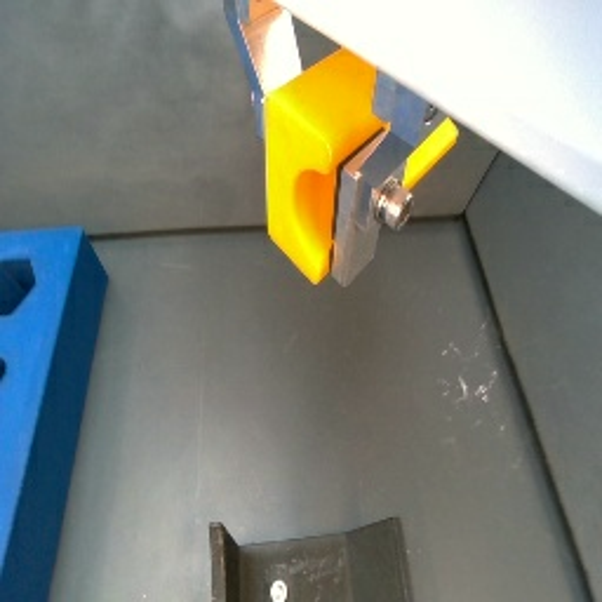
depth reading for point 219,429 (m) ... 0.28
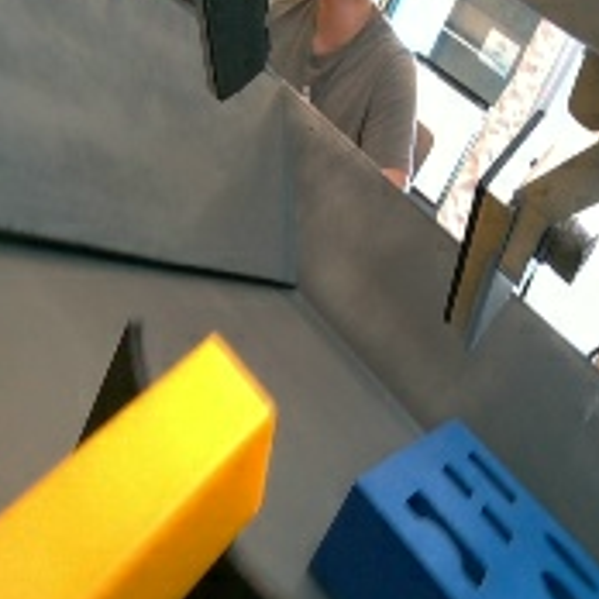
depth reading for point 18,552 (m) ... 0.12
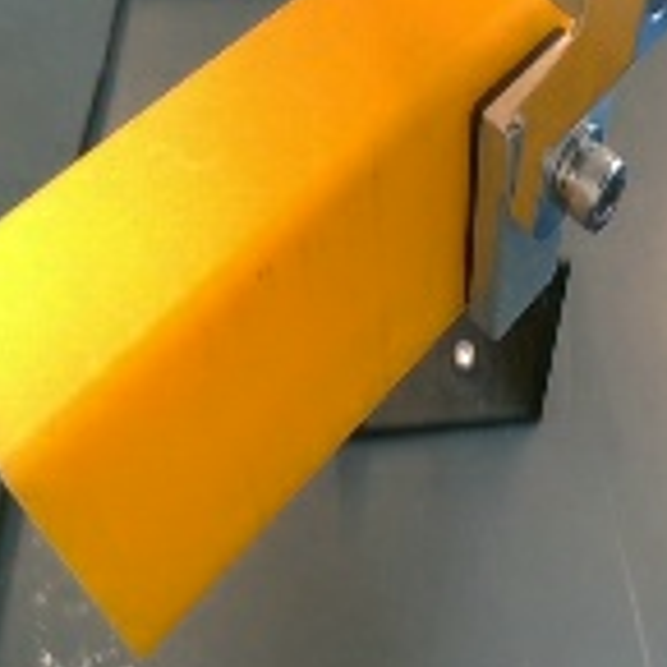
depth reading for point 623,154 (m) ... 0.39
